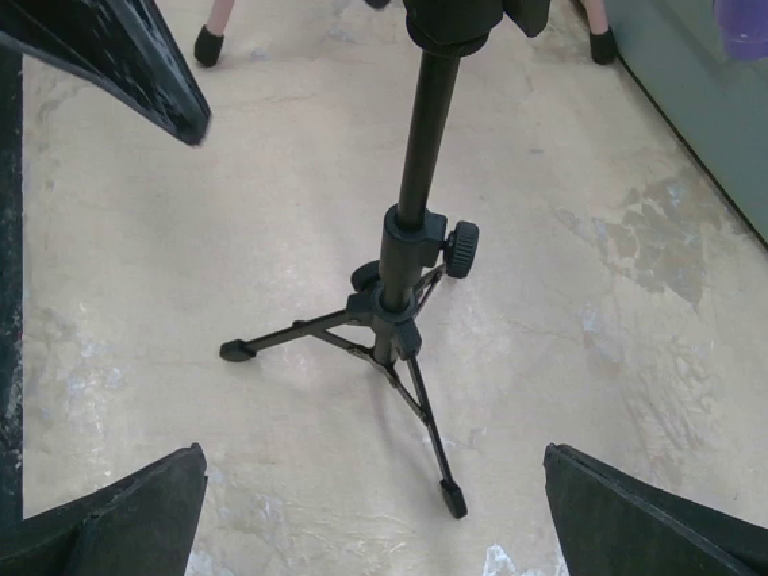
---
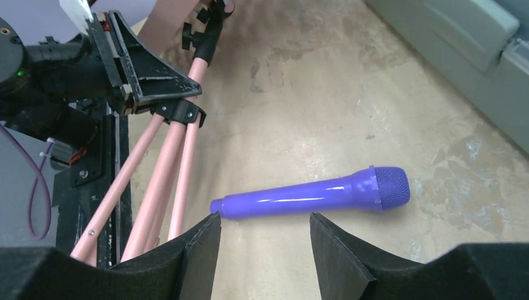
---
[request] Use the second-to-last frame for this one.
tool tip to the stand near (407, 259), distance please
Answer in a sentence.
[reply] The fingertips are 106 millimeters from the stand near (407, 259).
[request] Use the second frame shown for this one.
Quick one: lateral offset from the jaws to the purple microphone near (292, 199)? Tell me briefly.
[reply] About 31 millimeters right.
